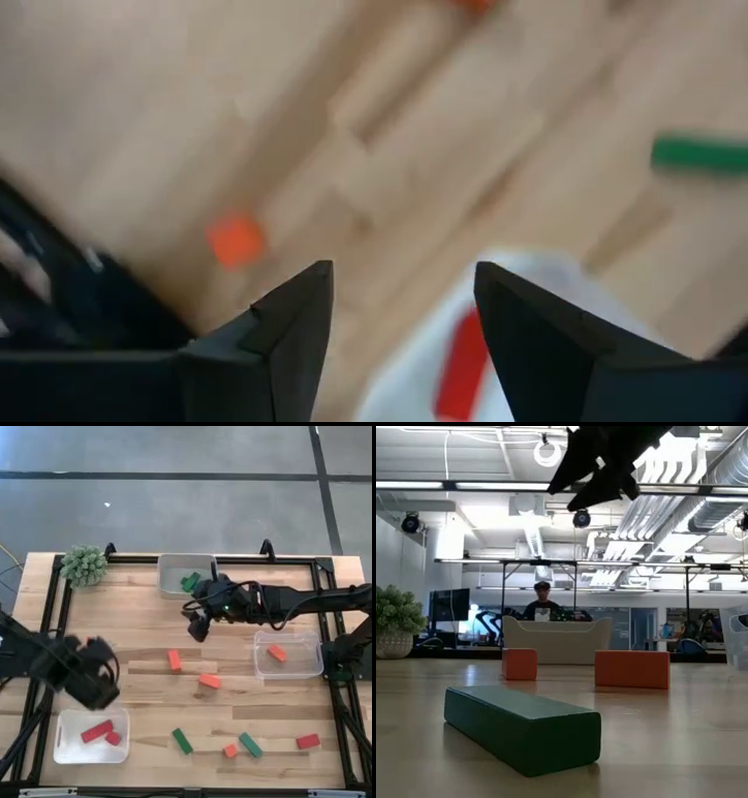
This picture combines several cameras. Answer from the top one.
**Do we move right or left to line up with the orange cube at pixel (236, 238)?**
Left.

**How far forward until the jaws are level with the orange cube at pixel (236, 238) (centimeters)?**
Approximately 18.8 centimetres.

